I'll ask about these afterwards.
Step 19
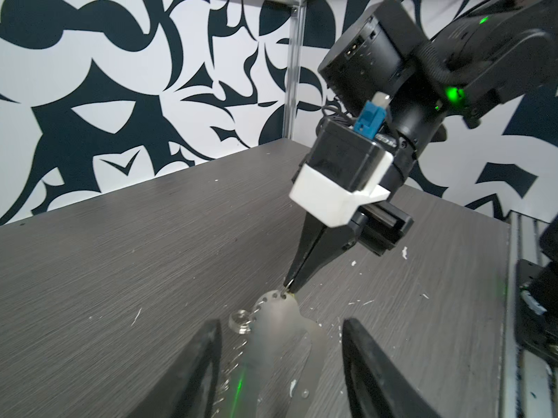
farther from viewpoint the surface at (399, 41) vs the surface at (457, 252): surface at (457, 252)
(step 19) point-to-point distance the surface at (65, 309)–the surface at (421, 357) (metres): 0.465
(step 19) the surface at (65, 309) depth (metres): 0.315
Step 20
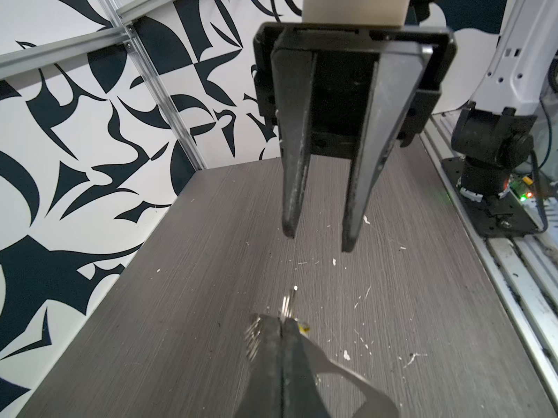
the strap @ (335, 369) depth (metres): 0.300
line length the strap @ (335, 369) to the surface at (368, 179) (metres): 0.290
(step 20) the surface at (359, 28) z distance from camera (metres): 0.114
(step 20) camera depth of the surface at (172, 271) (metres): 0.516
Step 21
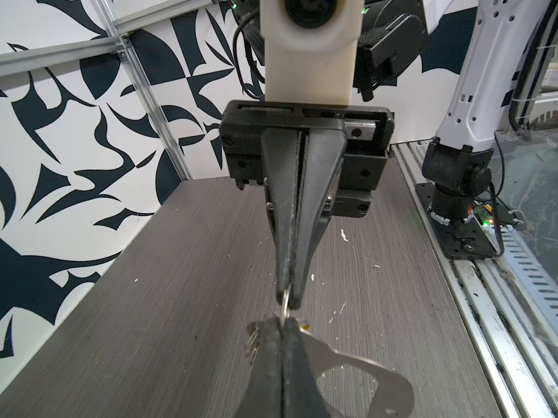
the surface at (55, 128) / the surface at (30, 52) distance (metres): 0.136
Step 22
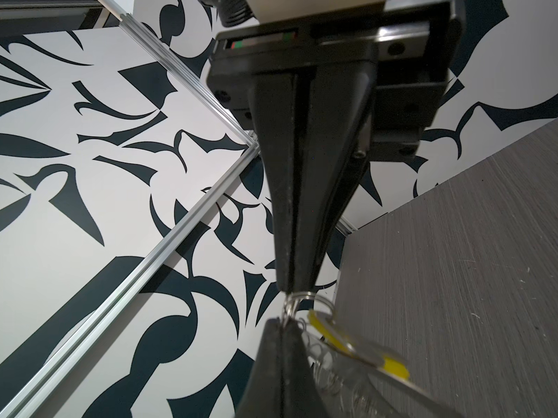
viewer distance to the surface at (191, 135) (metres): 0.654
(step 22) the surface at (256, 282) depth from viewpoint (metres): 0.574
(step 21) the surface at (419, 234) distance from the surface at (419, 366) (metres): 0.222
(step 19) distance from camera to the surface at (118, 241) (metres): 0.416
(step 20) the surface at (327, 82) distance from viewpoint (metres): 0.121
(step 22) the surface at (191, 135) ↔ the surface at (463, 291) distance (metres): 0.685
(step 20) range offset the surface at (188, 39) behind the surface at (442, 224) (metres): 0.234
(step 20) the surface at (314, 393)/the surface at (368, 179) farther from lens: surface at (368, 179)
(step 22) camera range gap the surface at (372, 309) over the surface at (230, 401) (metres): 0.066
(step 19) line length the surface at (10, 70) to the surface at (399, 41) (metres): 0.590
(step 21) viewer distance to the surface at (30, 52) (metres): 0.448
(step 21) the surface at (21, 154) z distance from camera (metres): 0.458
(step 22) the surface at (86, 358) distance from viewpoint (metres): 0.358
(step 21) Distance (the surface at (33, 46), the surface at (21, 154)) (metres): 0.216
